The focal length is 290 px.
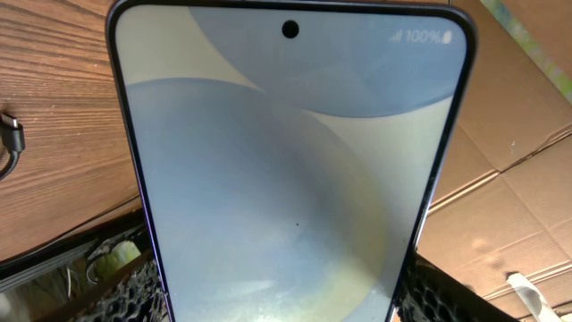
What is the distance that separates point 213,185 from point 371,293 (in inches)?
2.28

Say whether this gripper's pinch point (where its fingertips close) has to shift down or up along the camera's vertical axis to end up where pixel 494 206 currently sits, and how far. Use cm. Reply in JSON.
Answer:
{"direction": "down", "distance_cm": 9.3}

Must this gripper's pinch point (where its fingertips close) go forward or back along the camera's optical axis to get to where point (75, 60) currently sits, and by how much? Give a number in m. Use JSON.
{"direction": "forward", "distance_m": 0.075}

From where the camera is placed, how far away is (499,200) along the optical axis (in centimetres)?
81.3

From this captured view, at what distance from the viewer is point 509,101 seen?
0.759 m

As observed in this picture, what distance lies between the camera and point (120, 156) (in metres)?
0.309

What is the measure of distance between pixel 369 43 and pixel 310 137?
23 millimetres

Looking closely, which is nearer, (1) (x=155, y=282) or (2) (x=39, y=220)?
(1) (x=155, y=282)

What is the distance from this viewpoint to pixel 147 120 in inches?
2.59

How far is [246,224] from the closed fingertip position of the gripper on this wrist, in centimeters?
2.6

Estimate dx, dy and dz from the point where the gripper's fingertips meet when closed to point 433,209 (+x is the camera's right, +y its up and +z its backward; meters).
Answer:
(0.448, -0.112, -0.784)

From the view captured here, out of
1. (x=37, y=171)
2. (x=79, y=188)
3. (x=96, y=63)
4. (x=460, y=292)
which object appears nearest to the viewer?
(x=460, y=292)

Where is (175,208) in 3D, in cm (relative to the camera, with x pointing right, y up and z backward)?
(-2.9, -1.2, -7.7)

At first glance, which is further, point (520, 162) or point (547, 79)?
point (520, 162)

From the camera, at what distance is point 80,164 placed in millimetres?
271

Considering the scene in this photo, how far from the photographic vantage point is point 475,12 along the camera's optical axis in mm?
751

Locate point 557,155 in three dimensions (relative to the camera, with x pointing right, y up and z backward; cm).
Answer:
(70.1, 1.7, -74.6)

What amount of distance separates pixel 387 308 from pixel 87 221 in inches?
17.58

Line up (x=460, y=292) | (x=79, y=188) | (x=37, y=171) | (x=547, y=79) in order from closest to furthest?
(x=460, y=292) < (x=37, y=171) < (x=79, y=188) < (x=547, y=79)

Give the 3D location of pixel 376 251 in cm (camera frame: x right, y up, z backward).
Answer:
(2.5, -2.5, -8.1)

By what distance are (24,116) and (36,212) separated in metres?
0.164

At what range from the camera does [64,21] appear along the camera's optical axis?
14.6 cm

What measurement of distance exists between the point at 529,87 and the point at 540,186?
0.873 ft

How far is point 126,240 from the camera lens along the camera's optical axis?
49.3cm

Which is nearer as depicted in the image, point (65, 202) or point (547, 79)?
point (65, 202)

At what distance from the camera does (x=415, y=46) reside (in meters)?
0.057
